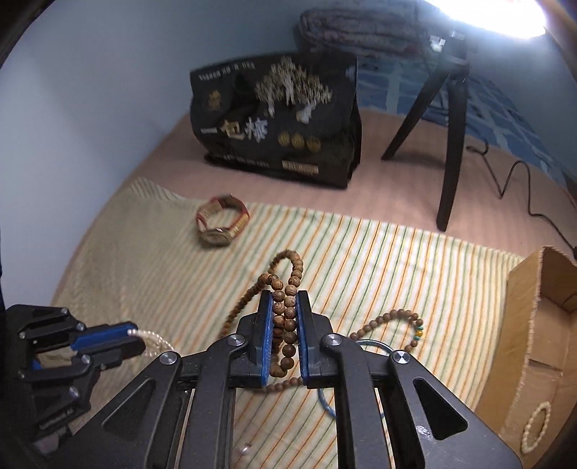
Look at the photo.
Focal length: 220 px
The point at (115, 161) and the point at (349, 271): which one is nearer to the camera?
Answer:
The closer one is the point at (349, 271).
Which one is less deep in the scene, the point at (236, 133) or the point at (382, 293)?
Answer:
That would be the point at (382, 293).
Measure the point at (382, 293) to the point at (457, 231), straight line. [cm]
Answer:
I'd say 12 cm.
